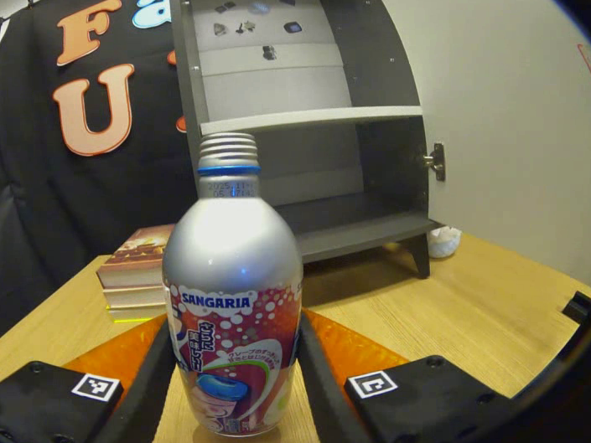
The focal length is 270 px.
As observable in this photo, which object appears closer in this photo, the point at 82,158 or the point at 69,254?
the point at 82,158

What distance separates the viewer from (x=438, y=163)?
371mm

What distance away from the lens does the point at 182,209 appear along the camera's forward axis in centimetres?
77.0

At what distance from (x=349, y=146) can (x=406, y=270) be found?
1.168 feet

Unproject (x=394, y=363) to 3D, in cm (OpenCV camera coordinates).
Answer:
(4.4, 6.6, 9.1)

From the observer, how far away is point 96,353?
0.258 ft

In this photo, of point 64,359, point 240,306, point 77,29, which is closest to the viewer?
point 240,306

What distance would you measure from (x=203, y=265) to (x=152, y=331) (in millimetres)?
60

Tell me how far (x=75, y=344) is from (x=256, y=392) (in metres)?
0.430

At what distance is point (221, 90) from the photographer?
547 millimetres

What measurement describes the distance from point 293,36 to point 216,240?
27.86 inches

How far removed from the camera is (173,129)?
68.6 centimetres

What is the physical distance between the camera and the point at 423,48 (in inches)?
11.83

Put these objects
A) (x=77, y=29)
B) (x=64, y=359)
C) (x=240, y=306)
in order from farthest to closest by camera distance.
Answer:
(x=77, y=29), (x=64, y=359), (x=240, y=306)

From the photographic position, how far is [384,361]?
3.69 inches

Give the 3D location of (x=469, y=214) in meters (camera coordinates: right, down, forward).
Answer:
(0.254, -0.003, 0.332)

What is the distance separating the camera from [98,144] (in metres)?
0.645

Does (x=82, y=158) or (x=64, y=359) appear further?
(x=82, y=158)

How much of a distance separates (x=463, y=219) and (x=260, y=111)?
50.5 cm

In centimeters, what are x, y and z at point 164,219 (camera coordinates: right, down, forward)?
(-40.0, 0.0, 76.7)

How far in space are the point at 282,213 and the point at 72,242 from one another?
31.29 inches

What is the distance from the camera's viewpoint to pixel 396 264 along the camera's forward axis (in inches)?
21.59

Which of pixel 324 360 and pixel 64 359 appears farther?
pixel 64 359
